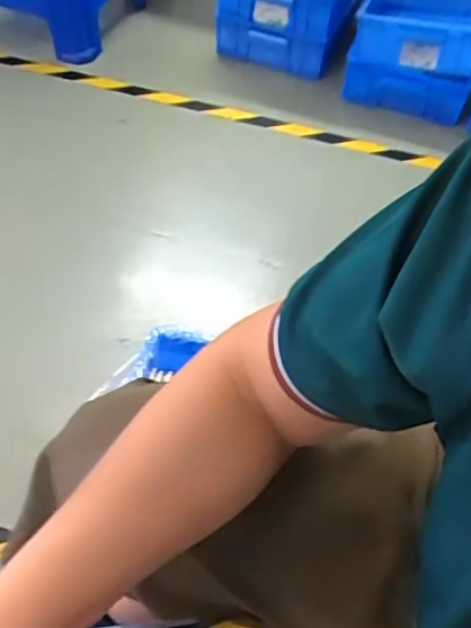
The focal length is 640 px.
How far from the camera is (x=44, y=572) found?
0.328m

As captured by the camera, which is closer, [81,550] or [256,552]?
[81,550]

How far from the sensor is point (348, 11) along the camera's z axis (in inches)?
54.97

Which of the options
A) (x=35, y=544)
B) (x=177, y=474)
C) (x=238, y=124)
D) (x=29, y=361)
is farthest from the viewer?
(x=238, y=124)

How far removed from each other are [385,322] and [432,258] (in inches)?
1.31

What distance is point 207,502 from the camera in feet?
1.254

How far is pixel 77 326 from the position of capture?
1193 millimetres

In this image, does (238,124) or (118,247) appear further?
(238,124)

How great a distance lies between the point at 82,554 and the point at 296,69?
1369mm

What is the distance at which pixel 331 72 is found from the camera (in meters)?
1.516

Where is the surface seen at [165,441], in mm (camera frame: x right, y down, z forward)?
(-41, 74, 368)

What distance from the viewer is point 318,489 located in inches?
17.76

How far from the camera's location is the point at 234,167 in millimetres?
1438

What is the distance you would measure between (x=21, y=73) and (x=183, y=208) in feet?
2.032

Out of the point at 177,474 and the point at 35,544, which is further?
the point at 177,474

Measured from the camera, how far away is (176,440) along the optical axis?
1.213ft

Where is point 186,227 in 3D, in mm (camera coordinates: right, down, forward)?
(-103, -181, 1350)

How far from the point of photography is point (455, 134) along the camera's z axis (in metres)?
1.416

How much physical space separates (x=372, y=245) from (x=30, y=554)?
23.5cm

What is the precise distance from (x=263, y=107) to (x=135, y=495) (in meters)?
1.311

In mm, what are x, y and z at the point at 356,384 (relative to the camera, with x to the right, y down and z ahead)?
(59, 34, 308)

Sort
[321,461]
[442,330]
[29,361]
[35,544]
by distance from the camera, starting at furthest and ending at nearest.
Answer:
1. [29,361]
2. [321,461]
3. [35,544]
4. [442,330]

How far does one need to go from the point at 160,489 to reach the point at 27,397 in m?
0.830
